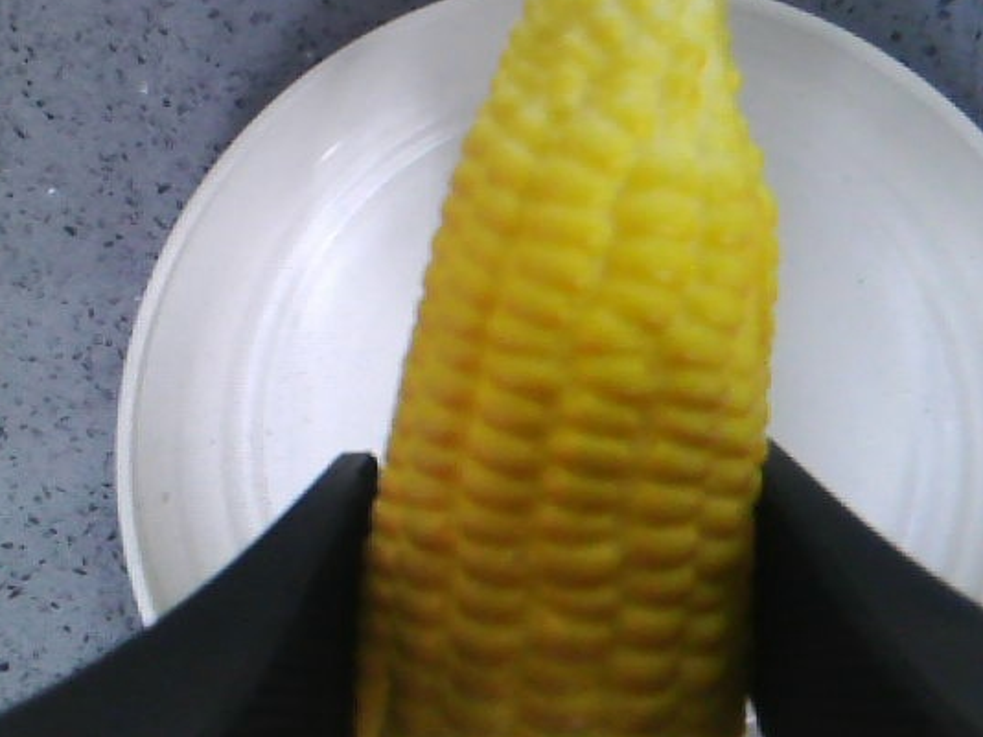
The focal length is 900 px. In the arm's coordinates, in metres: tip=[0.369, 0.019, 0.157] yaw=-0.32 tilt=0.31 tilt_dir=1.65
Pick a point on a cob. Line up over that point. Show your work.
Cob: pixel (555, 610)
Where the gripper would land: (554, 496)
Error right in the picture: about 0.003 m
Error up in the picture: about 0.000 m
Picture right, in the arm's axes = (cos(yaw), sin(yaw)) = (cos(-0.32), sin(-0.32)) = (0.949, -0.315)
Picture up, in the arm's axes = (-sin(yaw), cos(yaw)) = (0.315, 0.949)
Move = error right * picture right + error up * picture up = 0.003 * (0.949, -0.315) + 0.000 * (0.315, 0.949) = (0.003, -0.001) m
New position = tip + move = (0.369, 0.019) + (0.003, -0.001) = (0.372, 0.018) m
Length of the move = sqrt(0.003^2 + (-0.001)^2) = 0.003 m
Lined up already (within 0.02 m)? 0.003 < 0.02, so yes
